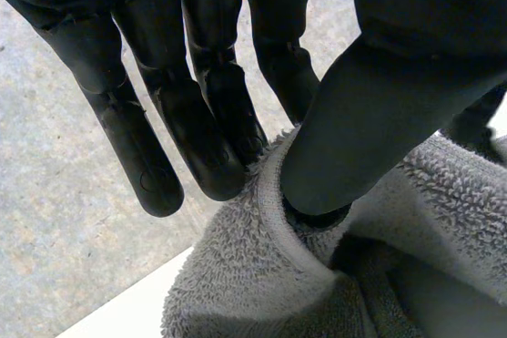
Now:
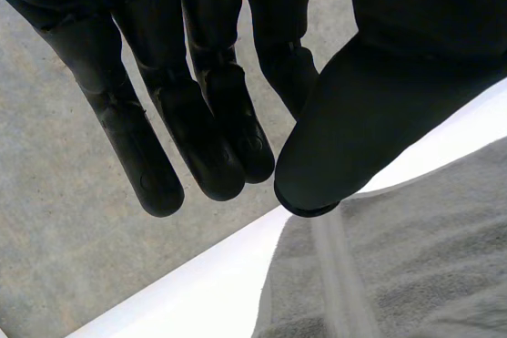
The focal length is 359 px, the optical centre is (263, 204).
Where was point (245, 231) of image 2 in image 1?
[156, 275]
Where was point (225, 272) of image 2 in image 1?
[132, 320]
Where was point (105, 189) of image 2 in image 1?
[10, 243]
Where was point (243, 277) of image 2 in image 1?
[147, 325]
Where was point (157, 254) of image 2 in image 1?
[69, 303]
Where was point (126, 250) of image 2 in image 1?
[34, 301]
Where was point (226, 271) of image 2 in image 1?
[133, 318]
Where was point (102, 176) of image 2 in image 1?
[7, 229]
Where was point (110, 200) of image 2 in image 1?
[17, 253]
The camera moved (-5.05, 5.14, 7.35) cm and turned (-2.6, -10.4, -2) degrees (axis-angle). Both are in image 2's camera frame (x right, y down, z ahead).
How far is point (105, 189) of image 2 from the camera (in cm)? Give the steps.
In image 1: (10, 243)
Lens distortion: small
With the camera's turn undone = (10, 243) rotated by (2.6, 10.4, 2) degrees = (97, 217)
Parallax in y = 217 - 189 = 28 px
Pixels from centre = 217 - 204 = 13 px
Depth = (focal length * move down - pixels from centre * move ahead) / parallax = (359 * 5.14 - 13 * 7.35) / 28 = (1845.26 - 95.55) / 28 = 1749.71 / 28 = 62.5 cm
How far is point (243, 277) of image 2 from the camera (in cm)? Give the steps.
In image 1: (147, 325)
Lens distortion: small
With the camera's turn undone = (147, 325) rotated by (2.6, 10.4, 2) degrees = (213, 300)
Parallax in x = 213 - 243 = -30 px
Pixels from centre = 213 - 263 = -50 px
Depth = (focal length * move right - pixels from centre * move ahead) / parallax = (359 * (-5.05) - (-50) * 7.35) / (-30) = (-1812.95 - (-367.5)) / (-30) = -1445.45 / (-30) = 48.2 cm
